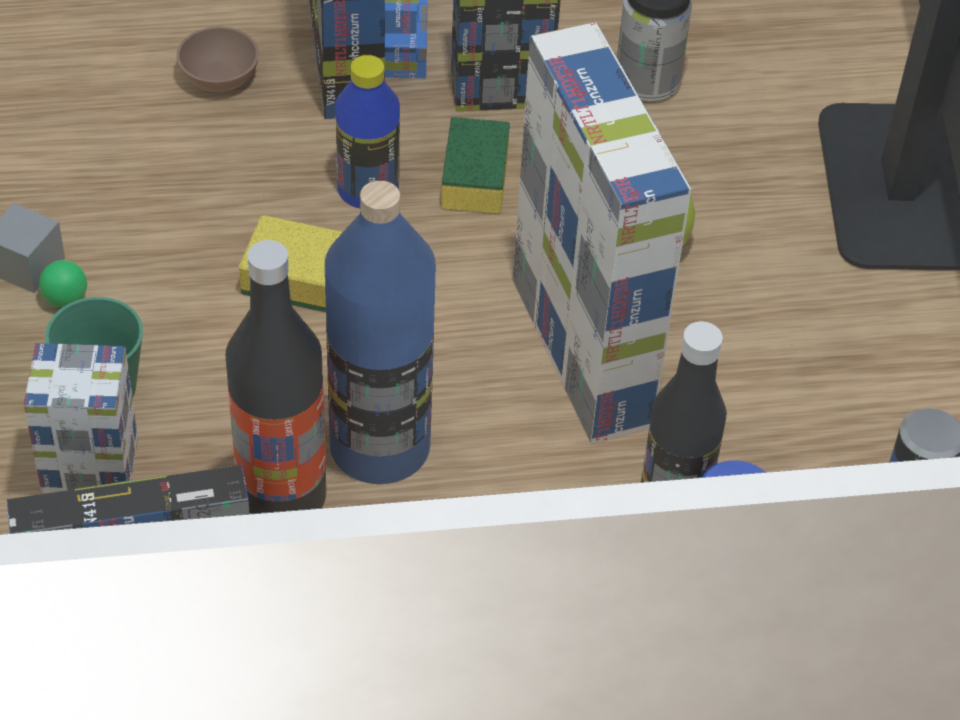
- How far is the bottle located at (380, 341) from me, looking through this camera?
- Roughly 169 centimeters.
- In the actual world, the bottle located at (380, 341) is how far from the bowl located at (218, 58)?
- Roughly 59 centimeters.
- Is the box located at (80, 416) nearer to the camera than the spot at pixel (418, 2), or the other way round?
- The box located at (80, 416).
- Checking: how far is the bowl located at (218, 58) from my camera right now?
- Roughly 216 centimeters.
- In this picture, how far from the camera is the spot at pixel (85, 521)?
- Roughly 169 centimeters.
